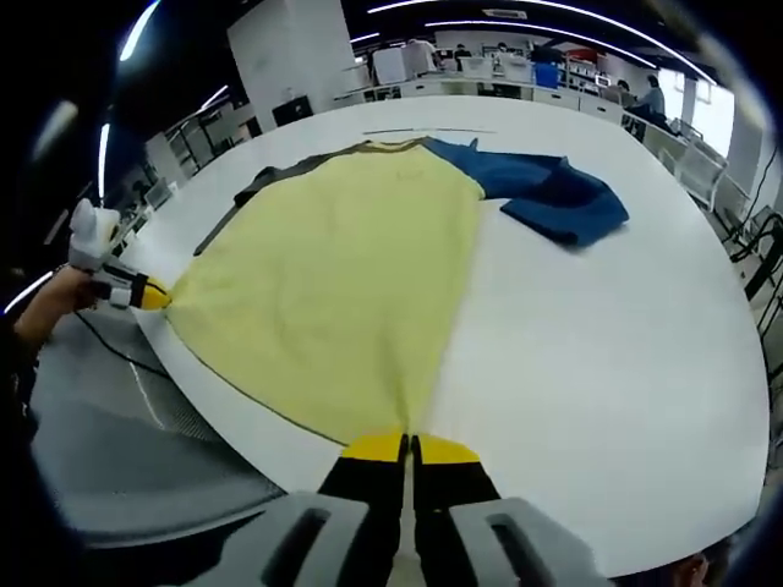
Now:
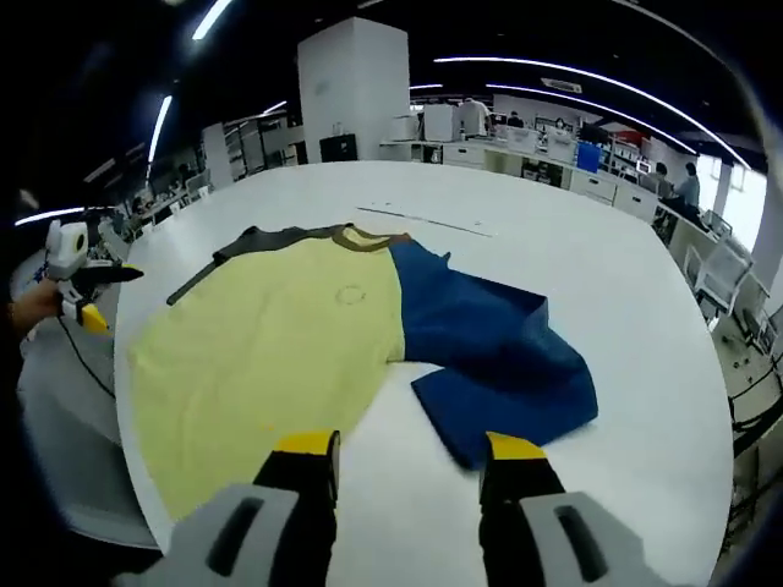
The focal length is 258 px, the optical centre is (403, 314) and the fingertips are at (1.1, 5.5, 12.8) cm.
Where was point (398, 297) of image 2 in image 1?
[453, 167]
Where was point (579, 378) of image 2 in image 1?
[606, 195]
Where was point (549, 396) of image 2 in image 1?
[591, 206]
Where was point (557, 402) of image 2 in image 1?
[597, 209]
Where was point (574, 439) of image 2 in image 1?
[616, 237]
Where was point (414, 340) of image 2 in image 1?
[486, 185]
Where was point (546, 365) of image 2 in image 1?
[584, 186]
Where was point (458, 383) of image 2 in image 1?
[529, 204]
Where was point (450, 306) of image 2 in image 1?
[496, 167]
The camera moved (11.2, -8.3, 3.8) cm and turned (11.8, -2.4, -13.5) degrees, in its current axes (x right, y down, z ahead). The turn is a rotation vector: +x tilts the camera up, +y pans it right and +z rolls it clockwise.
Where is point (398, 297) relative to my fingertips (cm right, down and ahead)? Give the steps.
Match in image 1: (453, 167)
Lens distortion: too large to triangulate
Estimated depth ≈ 26.4 cm
Right of the camera = (x - centre x) × depth / focal length = (398 - 403) × 26.4 / 258 = -0.5 cm
Down from the camera = (y - centre y) × depth / focal length = (297 - 314) × 26.4 / 258 = -1.7 cm
From the fingertips = (right, down, depth) - fingertips = (-0.5, -1.7, 26.4) - (1.1, 5.5, 12.8) = (-1.6, -7.2, 13.6) cm
Would closing now pinch that exact spot? no
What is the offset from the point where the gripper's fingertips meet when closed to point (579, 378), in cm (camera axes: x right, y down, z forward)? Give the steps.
Match in image 1: (606, 195)
Lens distortion: too large to triangulate
Estimated depth ≈ 16.2 cm
Right of the camera ≈ 13.6 cm
Down from the camera ≈ 5.0 cm
From the fingertips = (right, down, depth) - fingertips = (13.6, 5.0, 16.2) - (1.1, 5.5, 12.8) = (12.5, -0.5, 3.4) cm
Would closing now pinch that exact spot? no
